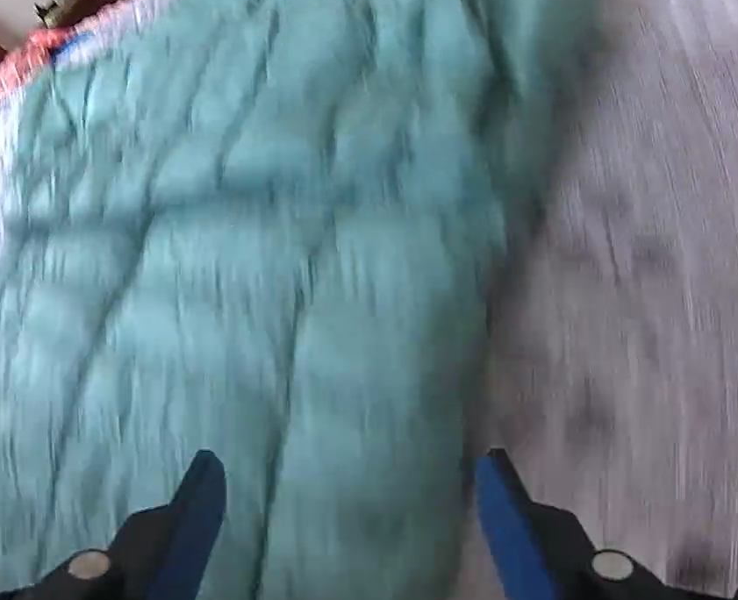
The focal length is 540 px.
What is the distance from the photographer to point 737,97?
0.228 metres

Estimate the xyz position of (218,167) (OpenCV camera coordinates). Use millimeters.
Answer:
(-98, -88, 335)

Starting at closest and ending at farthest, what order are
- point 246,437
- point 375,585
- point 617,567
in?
point 617,567 → point 375,585 → point 246,437

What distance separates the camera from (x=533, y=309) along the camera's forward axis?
0.232 metres

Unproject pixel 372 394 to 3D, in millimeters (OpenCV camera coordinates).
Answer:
(2, 39, 222)

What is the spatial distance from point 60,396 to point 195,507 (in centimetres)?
27.9

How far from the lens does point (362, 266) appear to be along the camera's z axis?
248 millimetres

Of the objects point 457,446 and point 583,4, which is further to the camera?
point 583,4

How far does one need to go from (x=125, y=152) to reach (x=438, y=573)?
0.380 m

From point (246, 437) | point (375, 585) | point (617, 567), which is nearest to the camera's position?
point (617, 567)

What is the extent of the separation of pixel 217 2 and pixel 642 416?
47.2cm

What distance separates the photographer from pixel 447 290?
0.225 metres

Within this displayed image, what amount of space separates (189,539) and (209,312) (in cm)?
20.0

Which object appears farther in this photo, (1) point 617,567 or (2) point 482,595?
(2) point 482,595

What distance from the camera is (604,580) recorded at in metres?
0.071

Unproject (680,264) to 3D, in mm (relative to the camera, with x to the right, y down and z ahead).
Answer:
(139, -17, 211)

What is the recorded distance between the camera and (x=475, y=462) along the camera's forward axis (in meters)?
0.215

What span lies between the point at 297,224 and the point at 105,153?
0.787 feet

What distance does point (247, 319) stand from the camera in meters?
0.266

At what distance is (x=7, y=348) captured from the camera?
0.369 metres

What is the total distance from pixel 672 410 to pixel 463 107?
174mm

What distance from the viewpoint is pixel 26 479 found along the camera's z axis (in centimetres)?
30.1

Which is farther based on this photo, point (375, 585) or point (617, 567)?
point (375, 585)
